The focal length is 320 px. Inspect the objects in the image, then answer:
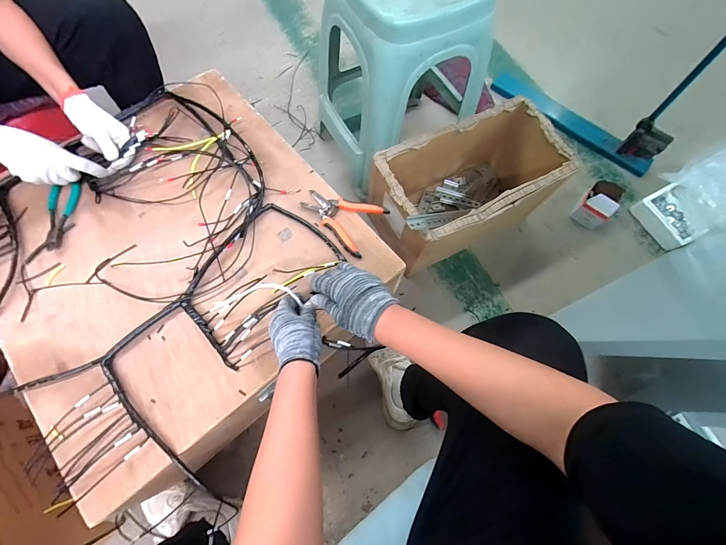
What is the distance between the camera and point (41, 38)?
0.59 m

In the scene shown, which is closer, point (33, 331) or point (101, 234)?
point (33, 331)

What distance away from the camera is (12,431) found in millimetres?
626

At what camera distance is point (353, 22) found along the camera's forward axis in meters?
0.65

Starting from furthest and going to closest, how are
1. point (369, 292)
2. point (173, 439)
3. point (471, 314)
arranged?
point (471, 314) → point (173, 439) → point (369, 292)

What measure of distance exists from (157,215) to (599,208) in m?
1.14

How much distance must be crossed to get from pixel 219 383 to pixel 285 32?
1.33m

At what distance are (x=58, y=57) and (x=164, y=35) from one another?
2.969ft

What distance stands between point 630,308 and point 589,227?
373 mm

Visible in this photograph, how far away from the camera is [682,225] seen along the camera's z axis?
967mm

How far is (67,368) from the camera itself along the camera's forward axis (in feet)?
1.68

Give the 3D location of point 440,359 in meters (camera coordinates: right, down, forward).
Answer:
(0.091, 0.102, 0.375)

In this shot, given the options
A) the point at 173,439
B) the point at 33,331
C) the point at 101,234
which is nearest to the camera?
the point at 173,439

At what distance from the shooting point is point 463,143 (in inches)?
32.95

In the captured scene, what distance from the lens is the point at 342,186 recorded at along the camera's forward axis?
1.01 meters

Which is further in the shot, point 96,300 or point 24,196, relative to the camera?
point 24,196

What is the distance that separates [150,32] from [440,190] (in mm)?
1335

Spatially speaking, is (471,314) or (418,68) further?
(471,314)

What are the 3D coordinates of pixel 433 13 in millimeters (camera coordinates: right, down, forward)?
(131, -477, 594)

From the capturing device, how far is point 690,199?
93.3cm

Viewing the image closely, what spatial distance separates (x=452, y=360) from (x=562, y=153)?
0.68m

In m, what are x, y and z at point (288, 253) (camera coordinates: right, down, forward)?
(-0.138, -0.034, 0.594)

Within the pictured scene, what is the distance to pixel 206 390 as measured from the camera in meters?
0.51
